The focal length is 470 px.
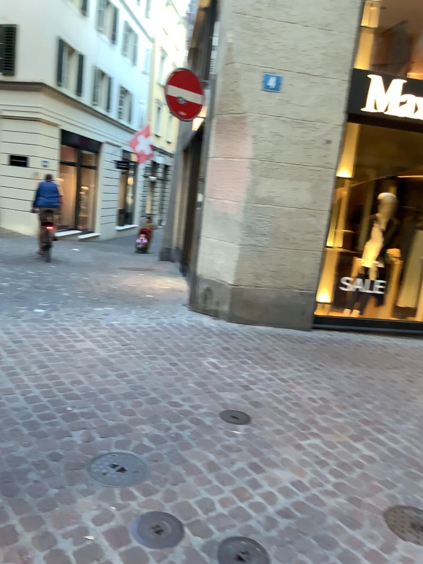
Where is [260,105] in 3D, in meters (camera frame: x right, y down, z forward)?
(0.51, -1.75, 4.82)

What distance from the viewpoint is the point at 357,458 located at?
8.68 feet

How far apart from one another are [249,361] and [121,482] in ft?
6.75

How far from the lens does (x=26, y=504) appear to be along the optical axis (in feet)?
6.05

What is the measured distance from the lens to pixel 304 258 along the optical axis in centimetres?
493

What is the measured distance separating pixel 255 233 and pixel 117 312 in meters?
1.67

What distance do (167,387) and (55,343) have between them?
3.46 feet

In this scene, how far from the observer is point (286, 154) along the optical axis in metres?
4.77

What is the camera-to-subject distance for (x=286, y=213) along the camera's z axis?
488 centimetres

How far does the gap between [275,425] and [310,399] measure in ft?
1.96

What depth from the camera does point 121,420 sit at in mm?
2609

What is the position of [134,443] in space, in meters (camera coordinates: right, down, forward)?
(-0.39, 0.86, 2.41)

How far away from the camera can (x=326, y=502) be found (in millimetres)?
2182

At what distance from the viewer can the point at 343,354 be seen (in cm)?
457

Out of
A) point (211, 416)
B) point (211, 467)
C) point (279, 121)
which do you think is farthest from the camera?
point (279, 121)

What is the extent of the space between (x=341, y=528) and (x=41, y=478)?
1304 mm

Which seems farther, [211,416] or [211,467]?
[211,416]

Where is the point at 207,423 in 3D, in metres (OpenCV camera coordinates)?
(-0.02, 0.87, 2.76)

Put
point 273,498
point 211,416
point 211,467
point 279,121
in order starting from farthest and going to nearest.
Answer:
1. point 279,121
2. point 211,416
3. point 211,467
4. point 273,498

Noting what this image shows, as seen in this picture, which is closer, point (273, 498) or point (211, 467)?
point (273, 498)

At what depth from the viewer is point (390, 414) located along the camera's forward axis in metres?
3.35

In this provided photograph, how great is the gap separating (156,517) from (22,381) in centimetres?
144
